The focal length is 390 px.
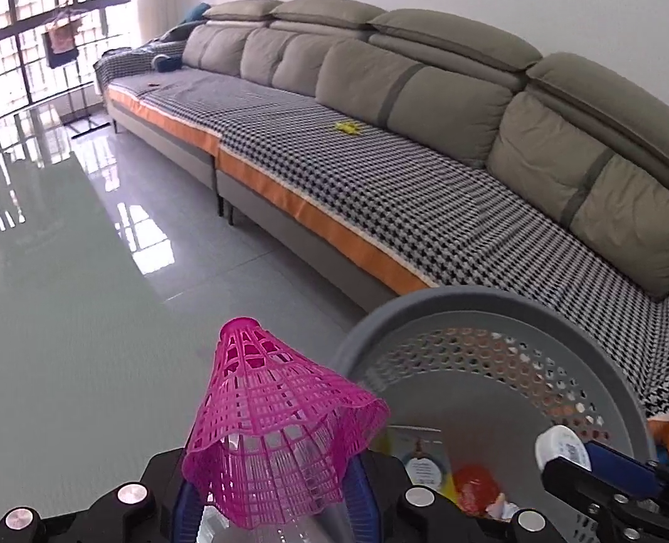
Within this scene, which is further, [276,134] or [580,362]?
[276,134]

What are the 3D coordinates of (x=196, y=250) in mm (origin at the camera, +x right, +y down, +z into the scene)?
(-535, -90, 1442)

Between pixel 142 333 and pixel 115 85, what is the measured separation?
8.174 ft

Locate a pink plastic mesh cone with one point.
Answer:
(276, 439)

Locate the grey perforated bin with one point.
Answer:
(609, 371)

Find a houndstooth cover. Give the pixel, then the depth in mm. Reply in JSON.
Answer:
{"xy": [433, 189], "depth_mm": 1012}

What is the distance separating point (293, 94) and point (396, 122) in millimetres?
596

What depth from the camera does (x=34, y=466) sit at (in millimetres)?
126

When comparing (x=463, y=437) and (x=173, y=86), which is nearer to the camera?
(x=463, y=437)

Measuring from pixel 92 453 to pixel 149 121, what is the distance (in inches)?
76.62

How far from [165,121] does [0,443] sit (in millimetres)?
1638

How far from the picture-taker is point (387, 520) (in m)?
0.07

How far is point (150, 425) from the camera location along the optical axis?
15.8cm

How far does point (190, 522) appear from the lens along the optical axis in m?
0.07

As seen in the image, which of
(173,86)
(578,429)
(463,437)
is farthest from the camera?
(173,86)

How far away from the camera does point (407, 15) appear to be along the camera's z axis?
1.37 meters

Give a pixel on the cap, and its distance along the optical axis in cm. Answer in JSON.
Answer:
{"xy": [562, 449], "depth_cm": 16.2}

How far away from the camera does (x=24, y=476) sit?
12.0cm

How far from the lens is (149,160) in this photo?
2079mm

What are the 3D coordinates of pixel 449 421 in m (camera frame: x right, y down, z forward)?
(0.124, 0.151, 0.367)

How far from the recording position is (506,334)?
0.31 meters
